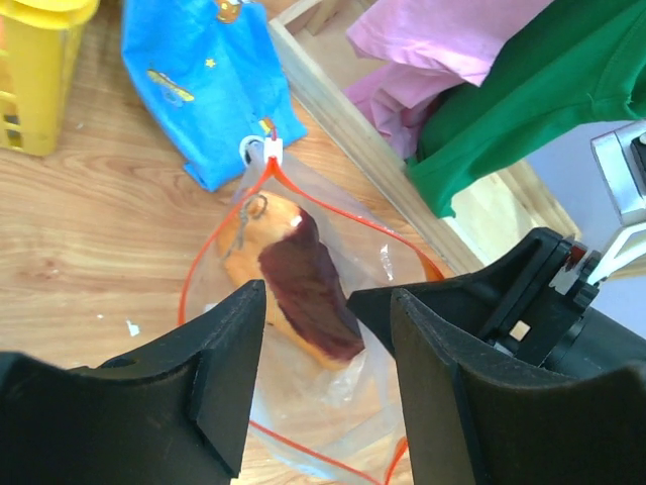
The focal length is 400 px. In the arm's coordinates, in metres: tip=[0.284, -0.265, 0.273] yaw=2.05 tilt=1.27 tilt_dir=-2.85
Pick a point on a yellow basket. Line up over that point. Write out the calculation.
Yellow basket: pixel (41, 30)
Spot straight below the gripper: (180, 345)
Offset right in the picture ≈ -0.119 m
Offset up in the picture ≈ 0.110 m
Picture right, in the arm's axes = (cos(yaw), sin(yaw)) = (cos(2.05), sin(2.05)) = (-0.461, 0.887)
Picture up, in the arm's axes = (-sin(yaw), cos(yaw)) = (-0.887, -0.461)
Move = offset right × picture right + offset up × picture up = -0.119 × (-0.461, 0.887) + 0.110 × (-0.887, -0.461) = (-0.043, -0.156) m
Target = tip + move = (0.284, -0.265) + (-0.043, -0.156) = (0.241, -0.421) m
Length of the move = √((-0.043)² + (-0.156)²) = 0.162 m
Already lined up (within 0.02 m)? 0.162 ≥ 0.02, so no
